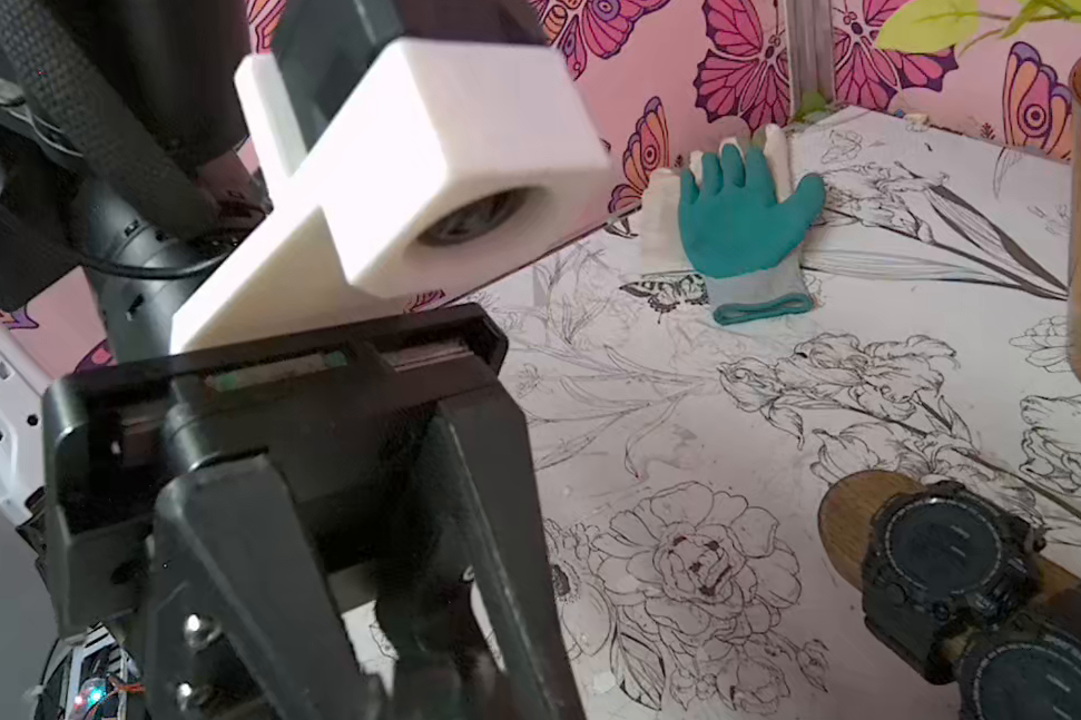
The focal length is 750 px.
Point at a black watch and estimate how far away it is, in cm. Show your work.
Position in the image: (949, 561)
Endpoints: (876, 635), (997, 508)
Apparent size = √((997 − 876)² + (635 − 508)²) = 175 px
Real size ≈ 6.5 cm
Depth = focal length × real size ÷ apparent size = 750 × 6.5 ÷ 175 = 27.9 cm
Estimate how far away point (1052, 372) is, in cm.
45.3
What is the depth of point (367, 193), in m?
0.099
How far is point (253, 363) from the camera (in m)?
0.146
